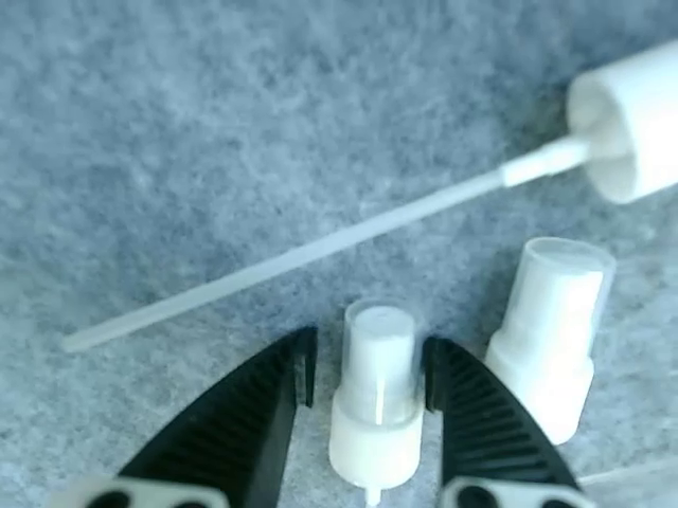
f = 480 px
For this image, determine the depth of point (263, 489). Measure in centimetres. It's roughly 8.7 cm from the lens.
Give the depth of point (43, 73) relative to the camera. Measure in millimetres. 85 mm, roughly.
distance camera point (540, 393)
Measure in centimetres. Roughly 10.2 cm from the viewpoint.
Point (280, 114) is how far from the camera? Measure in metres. 0.087 m, roughly.
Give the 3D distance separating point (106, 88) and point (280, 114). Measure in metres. They're about 0.031 m apart.
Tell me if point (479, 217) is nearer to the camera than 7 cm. no
